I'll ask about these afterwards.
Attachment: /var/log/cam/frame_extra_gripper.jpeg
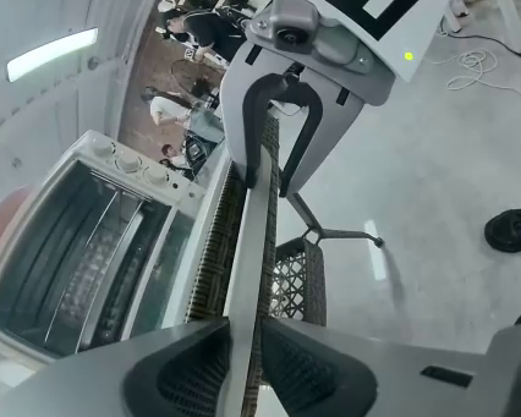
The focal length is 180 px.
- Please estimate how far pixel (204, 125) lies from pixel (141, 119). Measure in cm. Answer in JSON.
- {"value_cm": 244}
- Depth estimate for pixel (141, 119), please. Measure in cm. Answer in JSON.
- {"value_cm": 330}
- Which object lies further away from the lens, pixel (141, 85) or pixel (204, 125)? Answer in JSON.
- {"value": "pixel (141, 85)"}
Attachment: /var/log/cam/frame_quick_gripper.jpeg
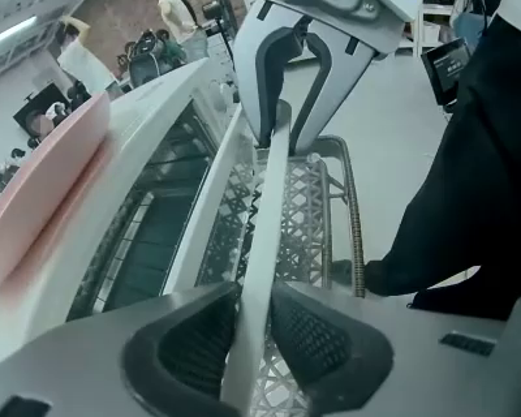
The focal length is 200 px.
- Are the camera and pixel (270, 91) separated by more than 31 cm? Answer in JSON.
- {"value": false}
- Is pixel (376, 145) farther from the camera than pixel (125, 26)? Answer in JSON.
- {"value": false}
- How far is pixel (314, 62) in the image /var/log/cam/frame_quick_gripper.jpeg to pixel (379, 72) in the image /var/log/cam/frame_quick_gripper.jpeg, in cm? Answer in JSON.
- {"value_cm": 100}
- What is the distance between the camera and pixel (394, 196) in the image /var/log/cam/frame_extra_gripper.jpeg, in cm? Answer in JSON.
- {"value_cm": 68}
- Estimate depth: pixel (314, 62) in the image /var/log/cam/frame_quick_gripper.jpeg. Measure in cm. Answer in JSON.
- {"value_cm": 225}
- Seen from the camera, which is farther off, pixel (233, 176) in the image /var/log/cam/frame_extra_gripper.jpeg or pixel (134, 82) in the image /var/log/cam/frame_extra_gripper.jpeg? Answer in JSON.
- {"value": "pixel (134, 82) in the image /var/log/cam/frame_extra_gripper.jpeg"}
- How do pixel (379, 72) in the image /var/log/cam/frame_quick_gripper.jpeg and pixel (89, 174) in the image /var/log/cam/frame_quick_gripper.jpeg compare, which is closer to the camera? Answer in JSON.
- {"value": "pixel (89, 174) in the image /var/log/cam/frame_quick_gripper.jpeg"}
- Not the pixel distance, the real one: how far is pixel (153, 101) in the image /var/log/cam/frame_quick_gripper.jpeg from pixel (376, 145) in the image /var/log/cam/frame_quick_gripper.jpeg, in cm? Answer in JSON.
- {"value_cm": 139}
